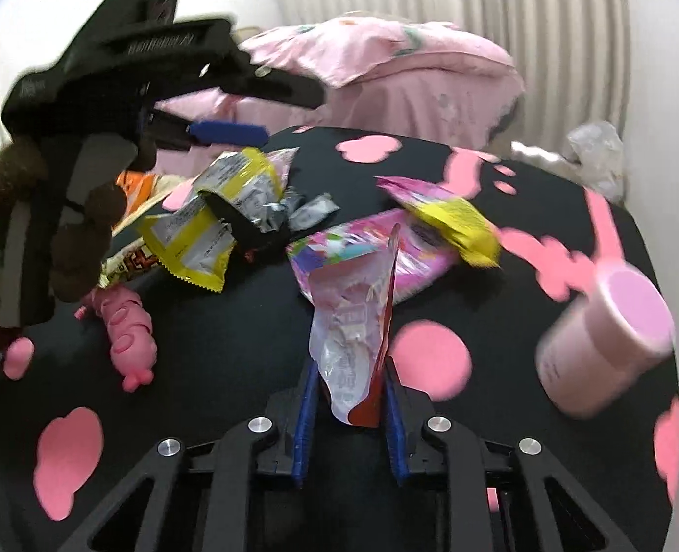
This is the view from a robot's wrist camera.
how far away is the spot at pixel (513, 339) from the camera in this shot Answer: Roughly 14.9 cm from the viewpoint.
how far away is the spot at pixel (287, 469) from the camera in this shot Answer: Roughly 6.2 cm from the viewpoint.
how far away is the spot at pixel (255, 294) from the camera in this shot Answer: Roughly 19.1 cm from the viewpoint.
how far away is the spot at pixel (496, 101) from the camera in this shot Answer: Roughly 77.1 cm from the viewpoint.
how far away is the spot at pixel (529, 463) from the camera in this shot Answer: Roughly 5.4 cm from the viewpoint.
